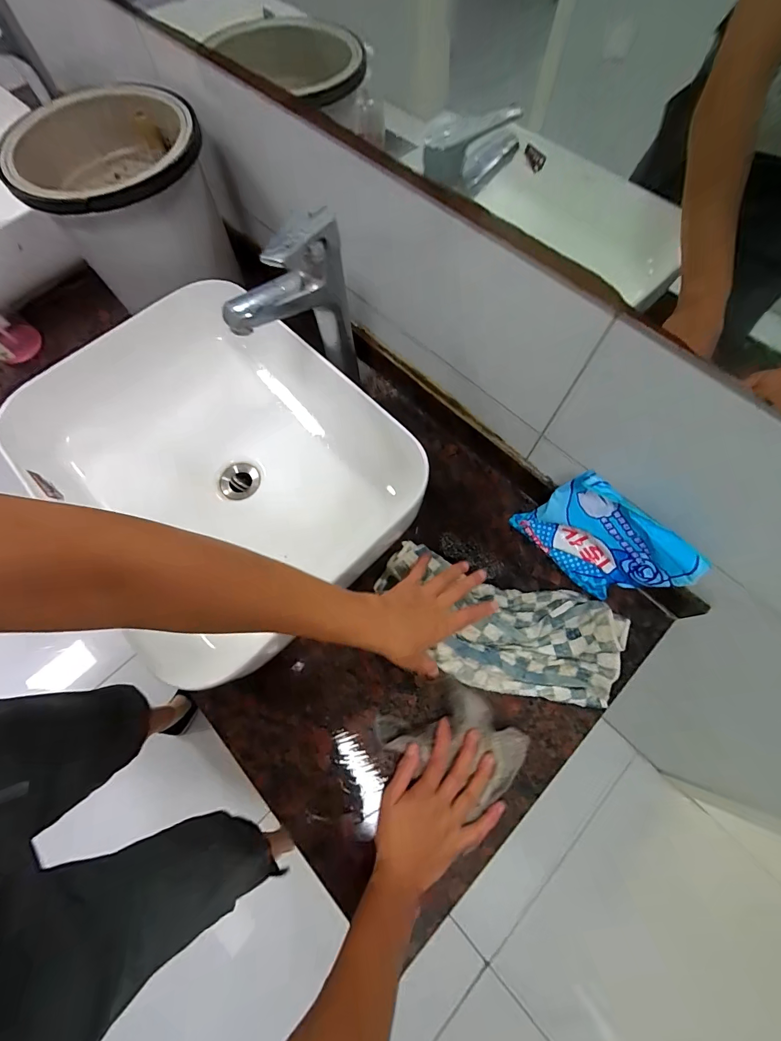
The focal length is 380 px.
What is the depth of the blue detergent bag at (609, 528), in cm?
47.0
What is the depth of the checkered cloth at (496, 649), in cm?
50.0
